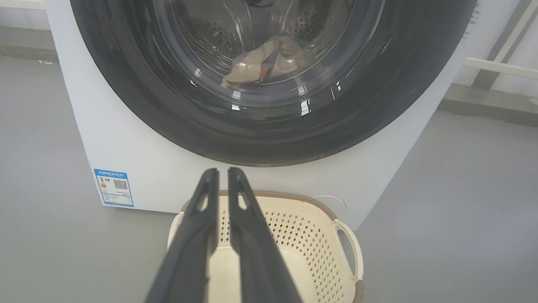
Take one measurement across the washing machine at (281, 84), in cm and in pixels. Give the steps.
Physical size ≈ 59.0 cm
Edges: (66, 84), (449, 84)
Size in pixels = 449 - 66 = 383 px
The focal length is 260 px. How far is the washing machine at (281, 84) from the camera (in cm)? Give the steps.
Distance from the camera = focal length * physical size / size in pixels = 260 * 59.0 / 383 = 40.1 cm
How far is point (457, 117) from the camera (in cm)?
125.5
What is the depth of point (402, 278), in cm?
54.7
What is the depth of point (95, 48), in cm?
34.5
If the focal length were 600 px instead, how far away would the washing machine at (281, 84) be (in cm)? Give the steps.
Distance from the camera = focal length * physical size / size in pixels = 600 * 59.0 / 383 = 92.4 cm
